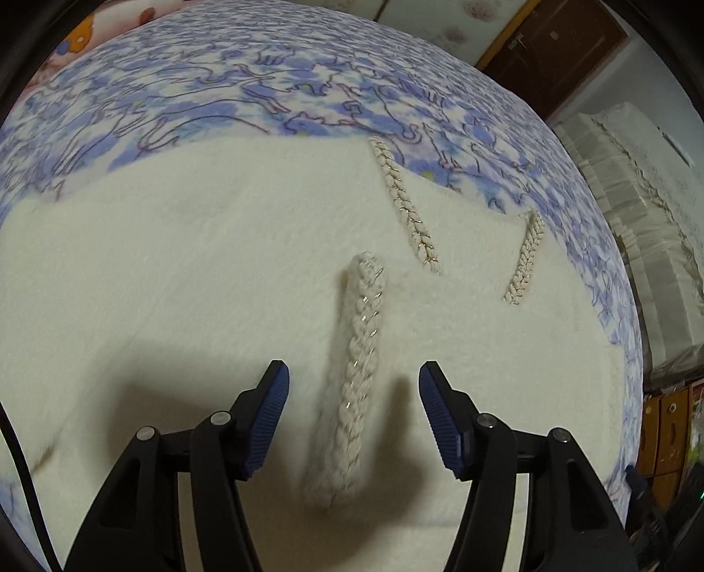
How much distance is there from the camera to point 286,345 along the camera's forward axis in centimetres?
12.3

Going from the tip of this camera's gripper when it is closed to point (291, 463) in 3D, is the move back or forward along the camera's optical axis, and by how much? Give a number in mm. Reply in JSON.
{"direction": "back", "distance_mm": 28}

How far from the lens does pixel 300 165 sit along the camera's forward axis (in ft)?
0.53

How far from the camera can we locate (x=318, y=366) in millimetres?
124

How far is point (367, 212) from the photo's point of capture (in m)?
0.17

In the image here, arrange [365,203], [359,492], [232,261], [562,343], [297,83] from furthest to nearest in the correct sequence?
1. [297,83]
2. [562,343]
3. [365,203]
4. [232,261]
5. [359,492]

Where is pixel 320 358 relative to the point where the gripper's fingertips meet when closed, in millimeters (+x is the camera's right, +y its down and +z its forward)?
(-15, -6, -5)

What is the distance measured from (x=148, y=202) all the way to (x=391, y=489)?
206 mm

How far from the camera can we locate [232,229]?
0.13m

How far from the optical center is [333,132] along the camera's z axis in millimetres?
204

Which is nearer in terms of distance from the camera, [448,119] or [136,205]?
[136,205]

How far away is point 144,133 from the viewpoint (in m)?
0.15

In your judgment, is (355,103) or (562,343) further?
(355,103)

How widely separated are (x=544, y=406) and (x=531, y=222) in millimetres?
178

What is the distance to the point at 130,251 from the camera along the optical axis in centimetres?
10.7

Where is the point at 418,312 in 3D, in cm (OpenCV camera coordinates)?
(3.9, 0.8, 15.4)

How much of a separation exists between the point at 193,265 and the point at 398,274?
113mm

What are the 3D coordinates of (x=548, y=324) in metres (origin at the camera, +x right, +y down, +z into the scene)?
(0.177, 0.024, 0.196)

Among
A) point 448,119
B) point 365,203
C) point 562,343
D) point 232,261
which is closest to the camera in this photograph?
point 232,261

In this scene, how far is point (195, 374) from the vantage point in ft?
0.34

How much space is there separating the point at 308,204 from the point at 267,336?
0.08 metres

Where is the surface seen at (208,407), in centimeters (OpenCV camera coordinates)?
(-6.2, 4.7, 9.9)

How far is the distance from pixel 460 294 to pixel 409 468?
0.11 m

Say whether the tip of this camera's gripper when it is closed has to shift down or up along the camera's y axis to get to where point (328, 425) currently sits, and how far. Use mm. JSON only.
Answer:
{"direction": "down", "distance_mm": 22}

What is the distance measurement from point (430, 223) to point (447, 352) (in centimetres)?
9.1

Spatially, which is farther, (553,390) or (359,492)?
(553,390)

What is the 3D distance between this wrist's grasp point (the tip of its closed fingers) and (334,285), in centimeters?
4.4
